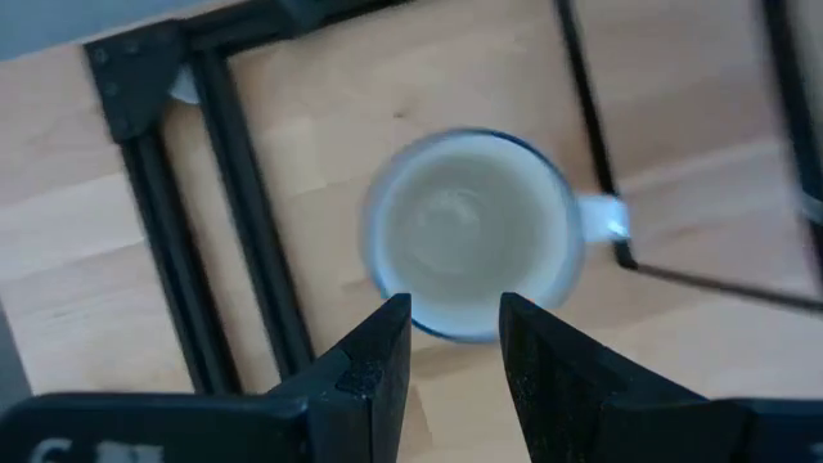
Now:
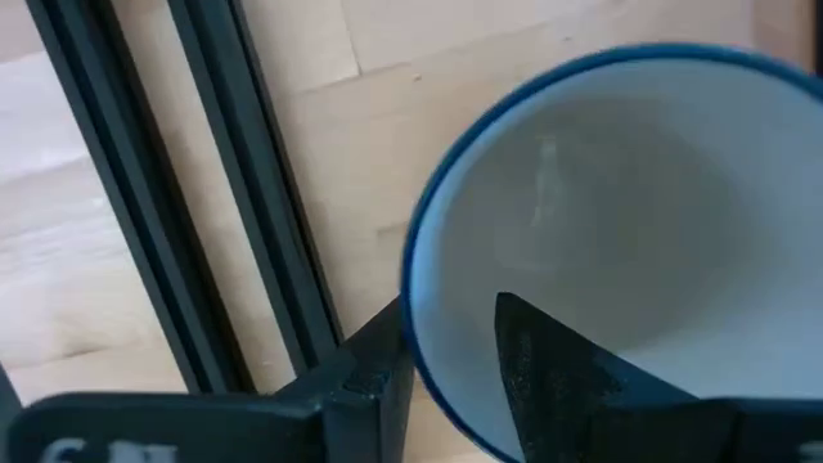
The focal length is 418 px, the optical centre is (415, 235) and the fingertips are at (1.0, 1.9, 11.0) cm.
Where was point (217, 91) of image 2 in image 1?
[236, 191]
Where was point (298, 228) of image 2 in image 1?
[288, 286]
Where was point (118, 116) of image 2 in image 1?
[166, 215]
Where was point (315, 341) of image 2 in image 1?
[300, 367]
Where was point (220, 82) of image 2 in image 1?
[238, 185]
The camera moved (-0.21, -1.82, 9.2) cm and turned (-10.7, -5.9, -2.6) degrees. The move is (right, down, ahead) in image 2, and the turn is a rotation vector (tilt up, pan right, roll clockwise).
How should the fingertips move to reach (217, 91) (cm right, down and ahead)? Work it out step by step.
In image 1: (236, 191)
Lens distortion: small
Corrected for the turn = (236, 191) rotated by (10.7, 5.9, 2.6) degrees = (283, 106)
Disparity in x = 283 - 217 = 66 px
Pixels from centre = 283 - 415 = -132 px
Depth = (focal length × move right - pixels from centre × move ahead) / disparity = (418 × (-0.21) - (-132) × 9.2) / 66 = (-87.78 - (-1214.4)) / 66 = 1126.62 / 66 = 17.1 cm
Right of the camera = (x - centre x) × depth / focal length = (217 - 415) × 17.1 / 418 = -8.1 cm
Down from the camera = (y - centre y) × depth / focal length = (91 - 235) × 17.1 / 418 = -5.9 cm
From the fingertips = (right, down, depth) - fingertips = (-8.1, -5.9, 17.1) - (1.0, 1.9, 11.0) = (-9.1, -7.8, 6.1) cm
Between the fingers? no
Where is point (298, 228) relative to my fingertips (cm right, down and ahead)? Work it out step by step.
In image 1: (288, 286)
Lens distortion: small
Corrected for the turn = (288, 286) rotated by (10.7, 5.9, 2.6) degrees = (334, 203)
Disparity in x = 334 - 298 = 36 px
Pixels from centre = 334 - 415 = -81 px
Depth = (focal length × move right - pixels from centre × move ahead) / disparity = (418 × (-0.21) - (-81) × 9.2) / 36 = (-87.78 - (-745.2)) / 36 = 657.42 / 36 = 18.3 cm
Right of the camera = (x - centre x) × depth / focal length = (298 - 415) × 18.3 / 418 = -5.1 cm
Down from the camera = (y - centre y) × depth / focal length = (228 - 235) × 18.3 / 418 = -0.3 cm
From the fingertips = (right, down, depth) - fingertips = (-5.1, -0.3, 18.3) - (1.0, 1.9, 11.0) = (-6.1, -2.2, 7.3) cm
Between the fingers? no
